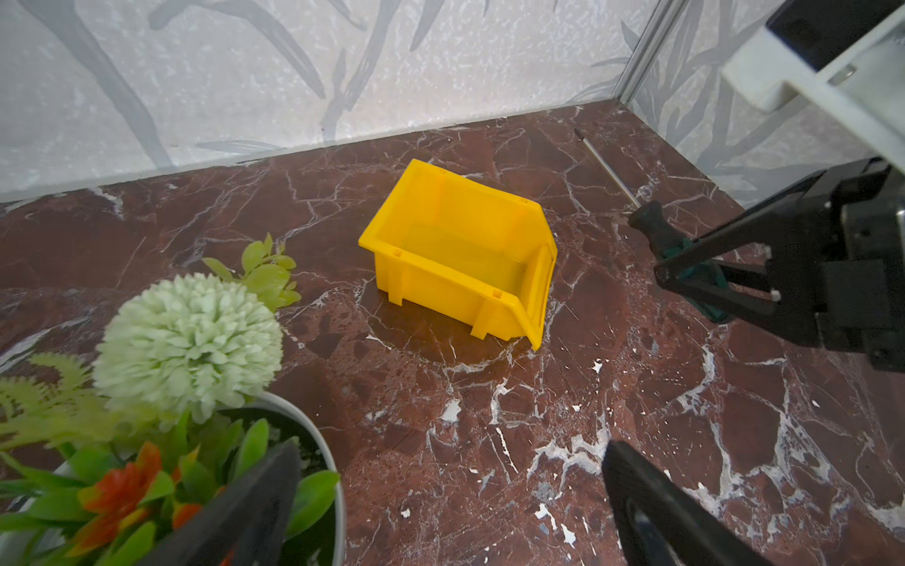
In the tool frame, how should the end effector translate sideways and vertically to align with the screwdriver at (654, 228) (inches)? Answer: 5.5 in right, then 0.8 in up.
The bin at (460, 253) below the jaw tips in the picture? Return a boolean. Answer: False.
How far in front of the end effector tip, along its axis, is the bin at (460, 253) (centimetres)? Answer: ~28.2 cm.
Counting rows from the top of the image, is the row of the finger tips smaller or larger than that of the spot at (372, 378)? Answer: Larger.
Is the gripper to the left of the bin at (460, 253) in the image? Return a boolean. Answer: True
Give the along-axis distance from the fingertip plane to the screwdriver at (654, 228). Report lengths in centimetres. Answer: ~14.5 cm.
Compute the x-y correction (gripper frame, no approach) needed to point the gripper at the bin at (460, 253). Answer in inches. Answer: 0.5 in right, then 2.1 in down.
